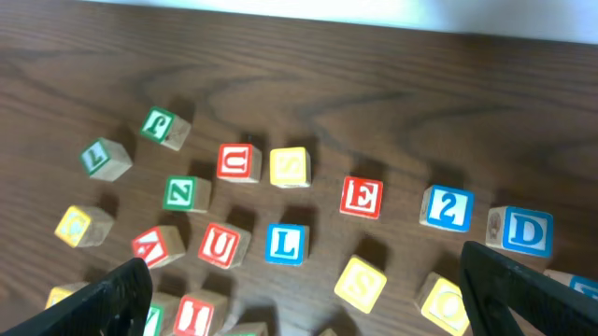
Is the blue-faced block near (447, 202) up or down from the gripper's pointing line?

down

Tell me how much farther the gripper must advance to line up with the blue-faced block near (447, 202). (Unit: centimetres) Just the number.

12.2

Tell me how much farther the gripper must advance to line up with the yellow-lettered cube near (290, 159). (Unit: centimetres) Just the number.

16.3

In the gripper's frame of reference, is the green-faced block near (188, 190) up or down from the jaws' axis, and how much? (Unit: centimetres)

down 6.0

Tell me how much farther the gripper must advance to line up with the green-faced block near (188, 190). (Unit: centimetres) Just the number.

16.2

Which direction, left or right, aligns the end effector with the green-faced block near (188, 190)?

left

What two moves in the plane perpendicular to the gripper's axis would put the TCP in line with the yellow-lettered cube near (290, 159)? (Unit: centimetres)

left 0.6, then down 2.9

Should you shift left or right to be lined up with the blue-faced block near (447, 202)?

right

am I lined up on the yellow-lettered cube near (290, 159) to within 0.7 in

No.

